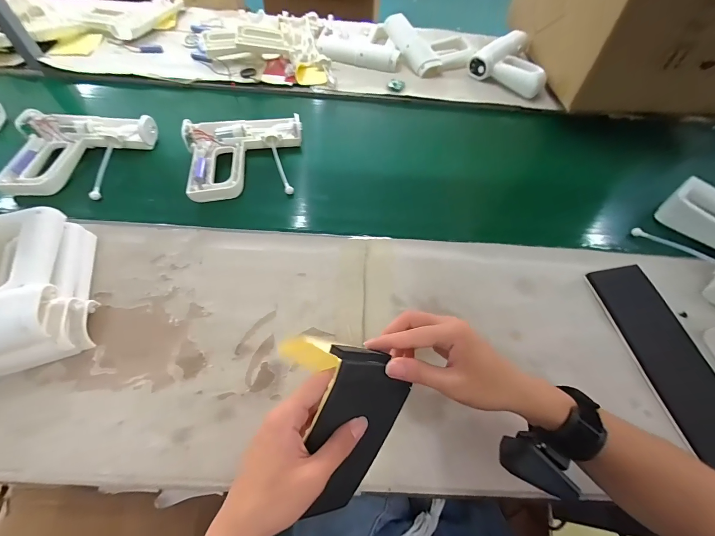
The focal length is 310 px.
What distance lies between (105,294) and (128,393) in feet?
0.486

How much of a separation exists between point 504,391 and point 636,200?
1149 millimetres

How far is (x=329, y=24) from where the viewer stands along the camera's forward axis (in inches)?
33.50

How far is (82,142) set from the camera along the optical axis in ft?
1.876

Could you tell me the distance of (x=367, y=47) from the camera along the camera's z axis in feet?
2.574

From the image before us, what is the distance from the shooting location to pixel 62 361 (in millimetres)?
398

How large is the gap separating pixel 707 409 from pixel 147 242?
81.9cm

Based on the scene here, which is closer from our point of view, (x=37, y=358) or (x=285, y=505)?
(x=285, y=505)

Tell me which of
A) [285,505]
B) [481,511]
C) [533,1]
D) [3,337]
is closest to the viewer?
[285,505]

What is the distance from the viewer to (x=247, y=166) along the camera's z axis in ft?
1.941

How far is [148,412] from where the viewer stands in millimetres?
373

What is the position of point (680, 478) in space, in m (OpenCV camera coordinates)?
(0.288, 0.189, 0.281)

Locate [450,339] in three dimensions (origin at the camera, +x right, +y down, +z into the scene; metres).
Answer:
(0.084, 0.064, 0.285)

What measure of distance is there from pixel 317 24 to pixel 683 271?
963mm

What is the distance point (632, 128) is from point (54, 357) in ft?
3.962

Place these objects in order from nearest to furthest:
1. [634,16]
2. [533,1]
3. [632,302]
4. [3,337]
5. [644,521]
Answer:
[644,521] → [3,337] → [632,302] → [634,16] → [533,1]

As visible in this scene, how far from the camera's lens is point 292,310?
44.8cm

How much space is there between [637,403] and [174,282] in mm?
648

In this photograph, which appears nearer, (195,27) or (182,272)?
(182,272)

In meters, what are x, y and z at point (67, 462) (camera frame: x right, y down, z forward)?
(-0.314, 0.210, 0.340)

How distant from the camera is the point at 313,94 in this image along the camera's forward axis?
736 millimetres

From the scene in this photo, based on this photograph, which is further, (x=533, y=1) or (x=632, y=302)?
(x=533, y=1)

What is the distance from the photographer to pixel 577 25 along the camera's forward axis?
648mm
